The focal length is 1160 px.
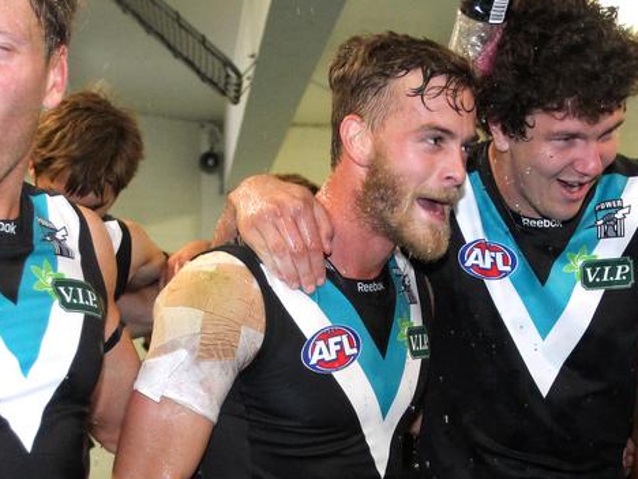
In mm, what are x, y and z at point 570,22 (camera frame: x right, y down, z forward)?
(719, -616, 3354)

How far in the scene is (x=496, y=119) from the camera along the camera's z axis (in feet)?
10.7

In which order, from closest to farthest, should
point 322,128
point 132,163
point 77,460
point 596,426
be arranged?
1. point 77,460
2. point 596,426
3. point 132,163
4. point 322,128

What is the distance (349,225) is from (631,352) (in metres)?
0.93

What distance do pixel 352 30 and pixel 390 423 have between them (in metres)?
6.16

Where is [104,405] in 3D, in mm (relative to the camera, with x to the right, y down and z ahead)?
(-449, 349, 2422)

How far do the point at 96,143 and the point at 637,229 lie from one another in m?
1.99

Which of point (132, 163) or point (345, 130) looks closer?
point (345, 130)

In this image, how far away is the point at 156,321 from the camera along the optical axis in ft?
8.14

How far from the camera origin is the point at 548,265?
3.11 metres

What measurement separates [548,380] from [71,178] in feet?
6.38

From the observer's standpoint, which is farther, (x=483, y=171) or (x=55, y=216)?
(x=483, y=171)

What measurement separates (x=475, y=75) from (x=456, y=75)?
8 cm

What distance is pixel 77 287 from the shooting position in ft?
6.82

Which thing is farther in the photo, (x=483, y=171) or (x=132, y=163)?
(x=132, y=163)

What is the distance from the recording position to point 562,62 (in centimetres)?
316

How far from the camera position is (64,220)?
219cm

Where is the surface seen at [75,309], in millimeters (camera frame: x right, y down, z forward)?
(-427, 123, 2045)

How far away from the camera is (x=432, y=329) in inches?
122

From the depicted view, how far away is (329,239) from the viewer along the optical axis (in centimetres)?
274

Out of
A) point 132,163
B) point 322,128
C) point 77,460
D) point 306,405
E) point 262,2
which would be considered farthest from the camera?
point 322,128

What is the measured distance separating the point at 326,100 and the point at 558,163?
19.4 ft

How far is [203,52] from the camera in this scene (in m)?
7.92
